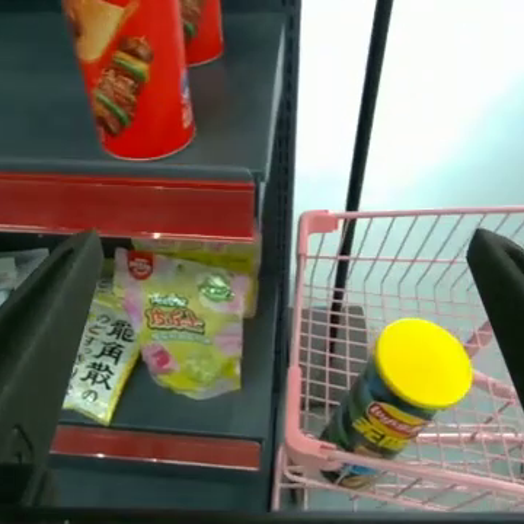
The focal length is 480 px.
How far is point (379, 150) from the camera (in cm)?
205.3
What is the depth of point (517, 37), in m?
2.613
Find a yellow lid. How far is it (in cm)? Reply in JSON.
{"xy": [424, 361], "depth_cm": 33.6}
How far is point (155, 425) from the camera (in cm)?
63.4
